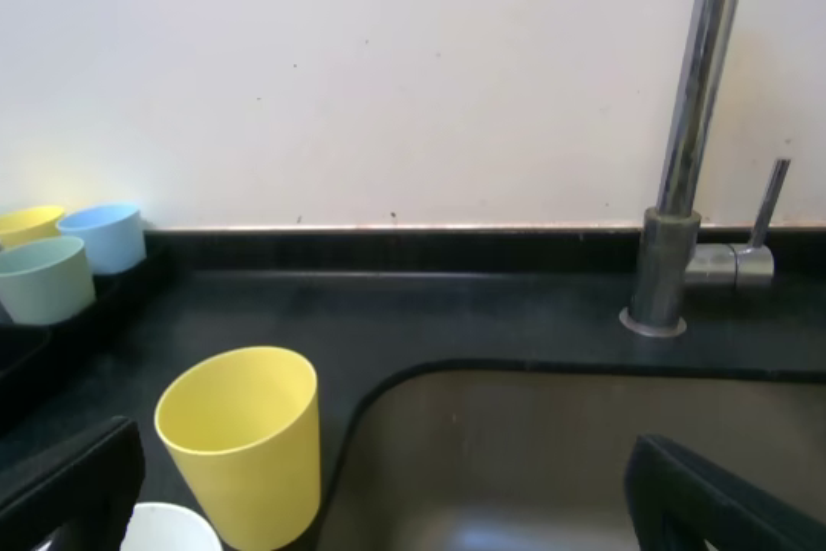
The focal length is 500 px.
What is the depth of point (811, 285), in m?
0.431
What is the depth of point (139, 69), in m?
0.462
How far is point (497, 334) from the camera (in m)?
0.399
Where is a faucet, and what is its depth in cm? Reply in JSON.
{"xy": [678, 262], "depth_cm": 35.6}
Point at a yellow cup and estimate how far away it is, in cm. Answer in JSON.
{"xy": [236, 420], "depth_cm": 26.8}
